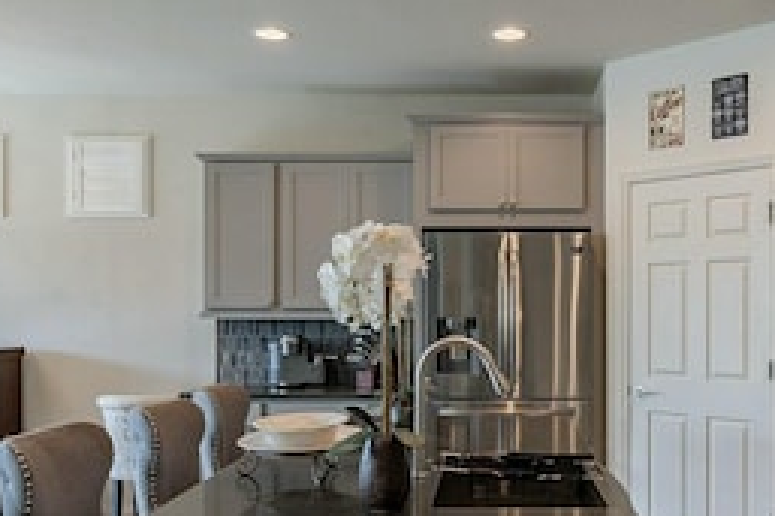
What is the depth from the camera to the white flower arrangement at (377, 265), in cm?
196.0
